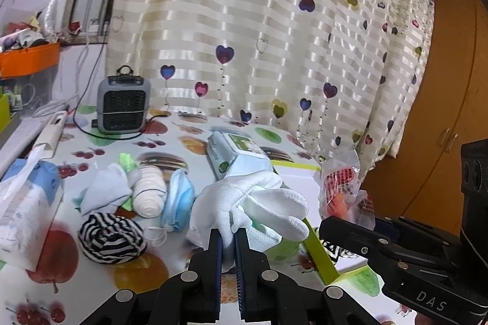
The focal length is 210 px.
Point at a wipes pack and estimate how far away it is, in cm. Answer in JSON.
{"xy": [234, 154], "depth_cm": 35.3}
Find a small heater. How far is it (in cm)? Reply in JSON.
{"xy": [125, 93], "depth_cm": 36.8}
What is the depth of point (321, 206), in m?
0.146
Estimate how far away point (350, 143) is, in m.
0.904
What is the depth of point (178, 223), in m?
0.264
